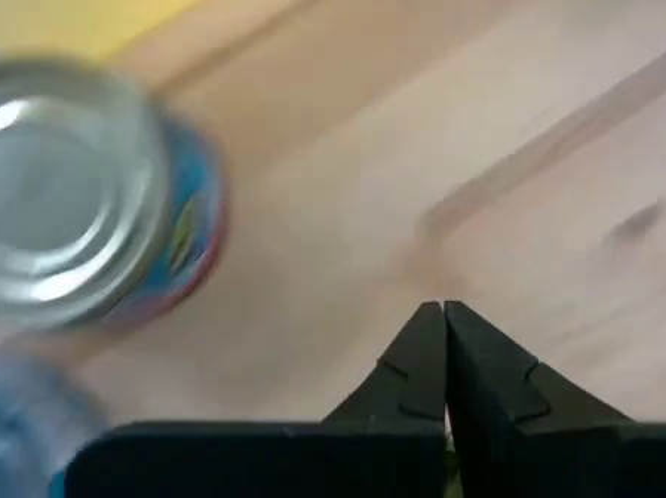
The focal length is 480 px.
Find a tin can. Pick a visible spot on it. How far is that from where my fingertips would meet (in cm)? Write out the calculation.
Where the fingertips would meet: at (444, 319), depth ≈ 11.0 cm
Tin can: at (74, 188), depth ≈ 13.4 cm
Ahead = object depth - fingertip depth = 13.4 - 11.0 = 2.4 cm
Right of the fingertips ≈ -10.2 cm
Down from the fingertips ≈ -3.2 cm
Total distance = √(ahead² + right² + down²) = √(2.4² + (-10.2)² + (-3.2)²) = 11.0 cm
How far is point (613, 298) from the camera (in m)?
0.174
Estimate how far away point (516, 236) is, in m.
0.175
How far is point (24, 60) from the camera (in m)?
0.137
